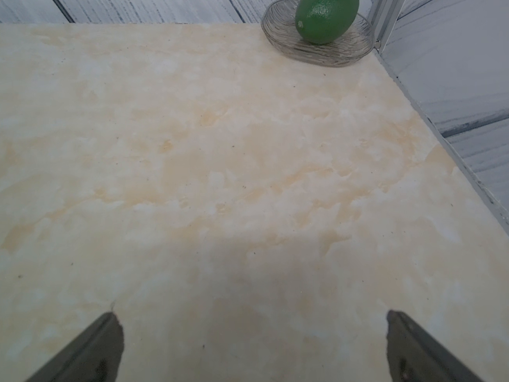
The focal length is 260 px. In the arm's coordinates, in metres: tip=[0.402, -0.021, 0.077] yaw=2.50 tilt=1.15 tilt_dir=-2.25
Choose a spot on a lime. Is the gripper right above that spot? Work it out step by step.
Lime: pixel (328, 9)
Spot straight below the gripper: (250, 342)
Error right in the picture ≈ 0.076 m
Error up in the picture ≈ 0.288 m
Picture right, in the arm's axes = (cos(yaw), sin(yaw)) = (cos(2.50), sin(2.50)) = (-0.801, 0.598)
Picture up, in the arm's axes = (-sin(yaw), cos(yaw)) = (-0.598, -0.801)
Move = error right × picture right + error up × picture up = 0.076 × (-0.801, 0.598) + 0.288 × (-0.598, -0.801) = (-0.233, -0.185) m
Goal = tip + move = (0.402, -0.021) + (-0.233, -0.185) = (0.169, -0.206) m
Length of the move = √((-0.233)² + (-0.185)²) = 0.298 m
Lined up (within 0.02 m)? 0.298 ≥ 0.02, so no
